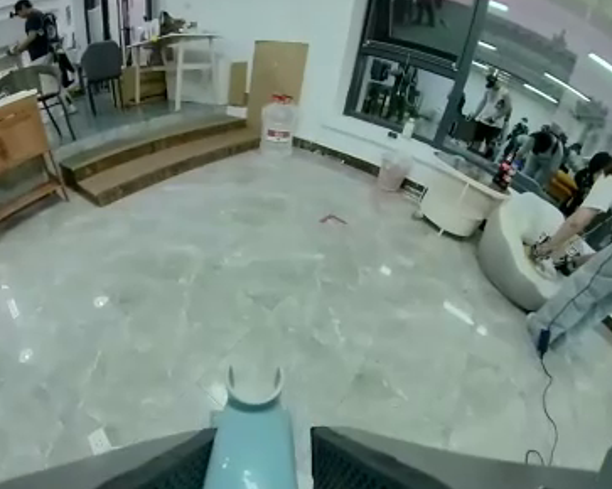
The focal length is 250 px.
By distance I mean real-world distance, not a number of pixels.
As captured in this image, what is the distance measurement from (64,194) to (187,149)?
965mm

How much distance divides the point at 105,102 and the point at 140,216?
2618 mm

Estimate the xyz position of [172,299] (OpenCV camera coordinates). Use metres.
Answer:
(-0.503, 0.193, 0.863)

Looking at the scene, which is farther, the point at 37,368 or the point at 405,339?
the point at 405,339

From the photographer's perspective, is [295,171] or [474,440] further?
[295,171]

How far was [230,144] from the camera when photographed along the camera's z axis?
2096mm

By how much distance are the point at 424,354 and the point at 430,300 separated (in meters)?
0.333

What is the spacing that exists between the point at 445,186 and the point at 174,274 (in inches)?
66.40

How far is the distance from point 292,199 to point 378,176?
0.902 metres

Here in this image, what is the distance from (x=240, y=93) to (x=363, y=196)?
1.758 m

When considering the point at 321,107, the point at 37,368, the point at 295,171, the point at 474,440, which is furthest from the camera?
the point at 321,107

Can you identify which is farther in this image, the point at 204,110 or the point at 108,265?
the point at 204,110

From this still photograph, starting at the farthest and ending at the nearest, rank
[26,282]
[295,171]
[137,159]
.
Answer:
1. [295,171]
2. [137,159]
3. [26,282]

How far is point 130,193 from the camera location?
4.638 ft

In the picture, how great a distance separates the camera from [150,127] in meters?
1.915

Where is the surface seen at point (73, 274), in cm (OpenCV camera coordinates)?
(-101.2, 7.4, 84.3)

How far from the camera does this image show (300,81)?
7.467 ft

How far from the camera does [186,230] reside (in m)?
1.215

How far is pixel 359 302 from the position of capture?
1058 millimetres

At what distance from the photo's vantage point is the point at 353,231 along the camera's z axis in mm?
1494

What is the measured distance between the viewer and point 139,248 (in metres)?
1.047

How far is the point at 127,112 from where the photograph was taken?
7.114 ft

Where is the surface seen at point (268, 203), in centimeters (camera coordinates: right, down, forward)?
(-22.0, -25.5, 156.9)
